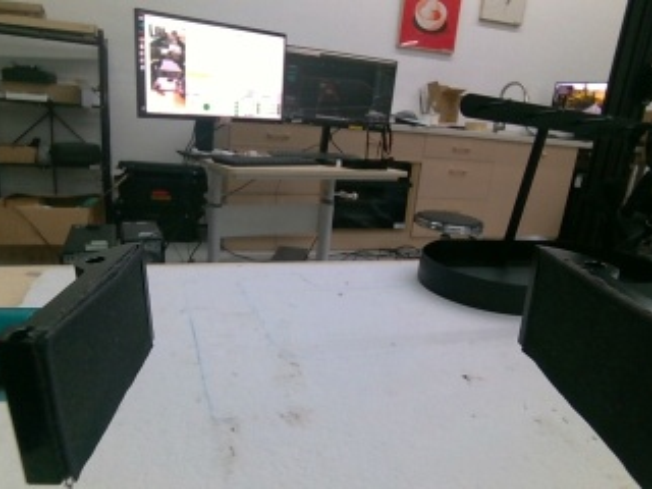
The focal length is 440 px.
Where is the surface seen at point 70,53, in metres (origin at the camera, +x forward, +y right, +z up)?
(2.671, -1.622, 1.210)

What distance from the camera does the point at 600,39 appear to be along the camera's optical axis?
3.76 m

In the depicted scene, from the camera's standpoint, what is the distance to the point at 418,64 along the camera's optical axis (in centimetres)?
341.4

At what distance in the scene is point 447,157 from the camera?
3092 mm

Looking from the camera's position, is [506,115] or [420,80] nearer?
[506,115]

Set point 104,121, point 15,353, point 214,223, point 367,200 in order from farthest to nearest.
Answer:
point 367,200
point 104,121
point 214,223
point 15,353

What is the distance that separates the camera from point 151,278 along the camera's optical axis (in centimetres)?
42.5

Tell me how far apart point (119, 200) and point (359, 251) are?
158.4cm

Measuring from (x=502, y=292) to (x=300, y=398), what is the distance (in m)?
0.24

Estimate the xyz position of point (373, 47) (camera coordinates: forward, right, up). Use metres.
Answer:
(3.272, 0.345, 1.442)

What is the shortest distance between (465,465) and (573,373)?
0.534 ft

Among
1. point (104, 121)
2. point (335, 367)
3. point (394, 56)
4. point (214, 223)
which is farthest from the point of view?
point (394, 56)

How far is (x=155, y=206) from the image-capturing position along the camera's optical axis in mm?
2626

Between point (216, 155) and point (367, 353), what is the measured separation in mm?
1463

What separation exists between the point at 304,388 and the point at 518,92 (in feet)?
13.09

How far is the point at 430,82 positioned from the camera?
3.47 meters

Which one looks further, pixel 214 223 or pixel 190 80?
pixel 214 223

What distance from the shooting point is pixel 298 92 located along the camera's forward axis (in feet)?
6.48

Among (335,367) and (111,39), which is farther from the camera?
(111,39)

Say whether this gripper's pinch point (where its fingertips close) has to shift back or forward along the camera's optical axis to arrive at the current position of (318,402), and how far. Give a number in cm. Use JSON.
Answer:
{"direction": "forward", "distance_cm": 14.5}

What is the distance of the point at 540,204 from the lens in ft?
11.77

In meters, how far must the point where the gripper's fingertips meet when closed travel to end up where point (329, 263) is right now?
0.41

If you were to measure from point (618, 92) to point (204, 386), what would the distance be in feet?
5.16

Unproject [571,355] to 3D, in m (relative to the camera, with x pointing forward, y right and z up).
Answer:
(0.085, 0.045, -0.021)

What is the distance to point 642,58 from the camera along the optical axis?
1352 mm

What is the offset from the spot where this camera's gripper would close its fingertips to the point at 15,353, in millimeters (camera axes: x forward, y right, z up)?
(-60, -41, -7)

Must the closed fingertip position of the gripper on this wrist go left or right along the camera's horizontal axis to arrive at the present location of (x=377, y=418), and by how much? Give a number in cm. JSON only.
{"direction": "right", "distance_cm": 2.8}
